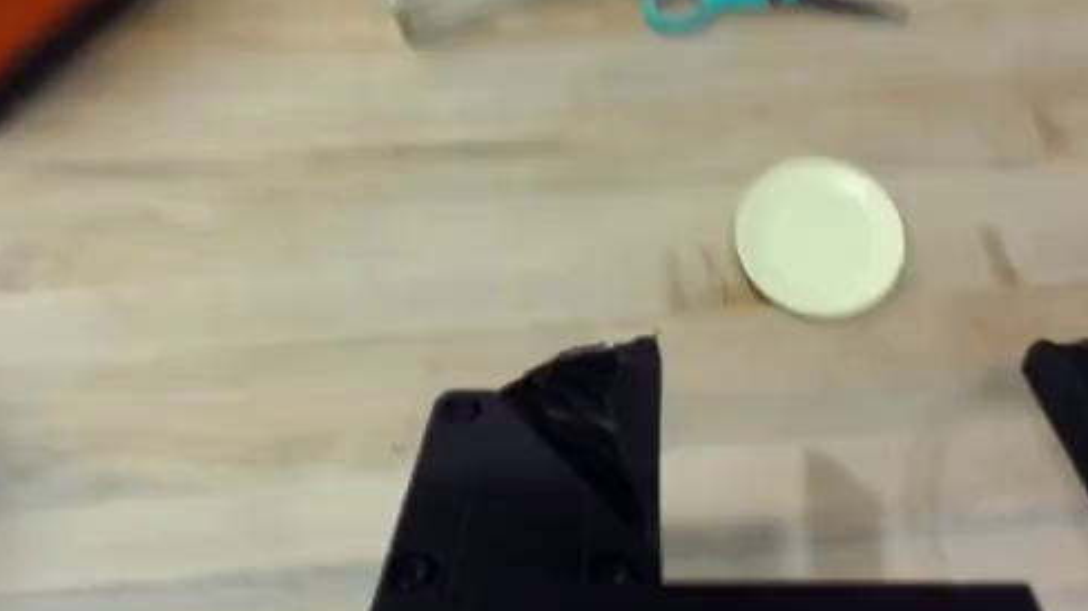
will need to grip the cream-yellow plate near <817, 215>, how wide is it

11.4 centimetres

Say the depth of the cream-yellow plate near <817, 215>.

55.6 centimetres

